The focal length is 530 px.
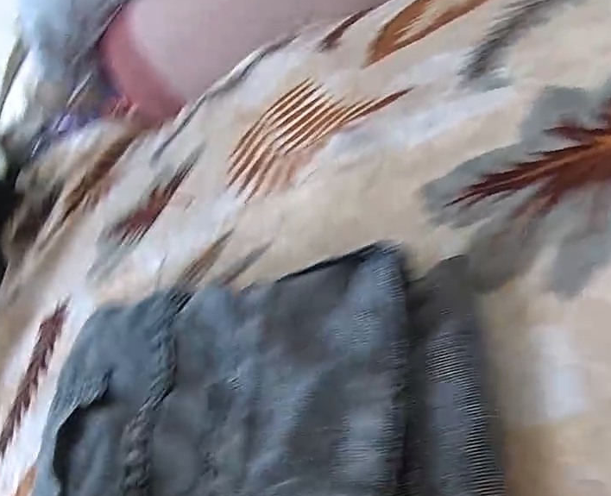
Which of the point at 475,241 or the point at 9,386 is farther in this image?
the point at 9,386

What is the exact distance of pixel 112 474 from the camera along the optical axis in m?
0.189

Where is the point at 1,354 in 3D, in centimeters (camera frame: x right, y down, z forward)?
(-31.9, 8.9, 48.2)

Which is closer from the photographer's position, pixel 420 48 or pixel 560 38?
pixel 560 38

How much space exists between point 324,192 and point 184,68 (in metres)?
0.443

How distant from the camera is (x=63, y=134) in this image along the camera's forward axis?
2.516 ft

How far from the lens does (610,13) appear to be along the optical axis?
0.285 meters

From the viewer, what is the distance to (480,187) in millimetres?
251

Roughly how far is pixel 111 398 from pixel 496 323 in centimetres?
16.9

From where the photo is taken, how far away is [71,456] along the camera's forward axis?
20.9cm

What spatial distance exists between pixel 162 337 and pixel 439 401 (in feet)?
0.447

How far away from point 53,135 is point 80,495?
0.720m

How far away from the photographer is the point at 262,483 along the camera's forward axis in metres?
0.160

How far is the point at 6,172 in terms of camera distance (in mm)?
810

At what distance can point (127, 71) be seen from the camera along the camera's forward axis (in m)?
0.705

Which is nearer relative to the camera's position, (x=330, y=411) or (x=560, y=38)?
(x=330, y=411)

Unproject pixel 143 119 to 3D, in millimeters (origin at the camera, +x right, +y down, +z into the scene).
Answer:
(-237, -197, 744)

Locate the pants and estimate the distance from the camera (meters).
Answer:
[285, 398], 0.182 meters
